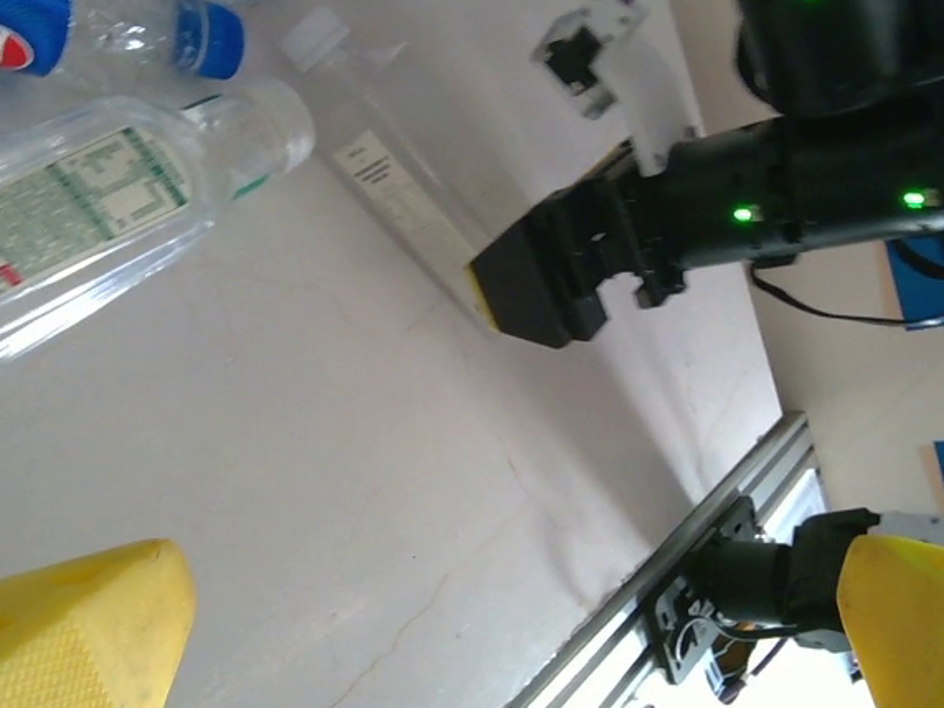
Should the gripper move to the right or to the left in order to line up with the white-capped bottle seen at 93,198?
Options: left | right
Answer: left
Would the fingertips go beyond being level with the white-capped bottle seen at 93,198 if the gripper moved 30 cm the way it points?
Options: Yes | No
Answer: Yes
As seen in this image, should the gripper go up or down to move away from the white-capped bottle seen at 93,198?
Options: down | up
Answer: down
